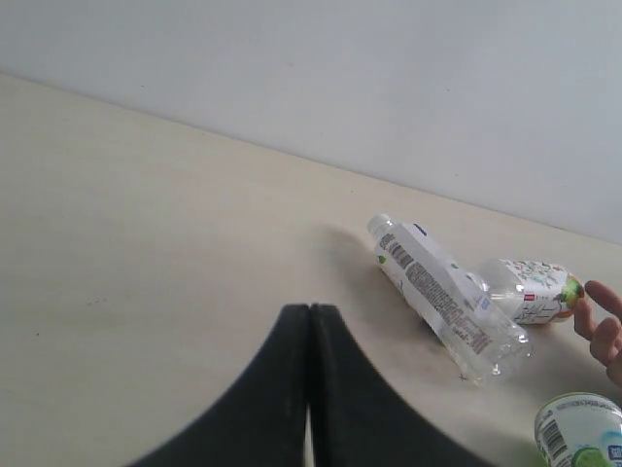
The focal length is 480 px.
the bottle near (489,345) distance from fingertips: 333 millimeters.
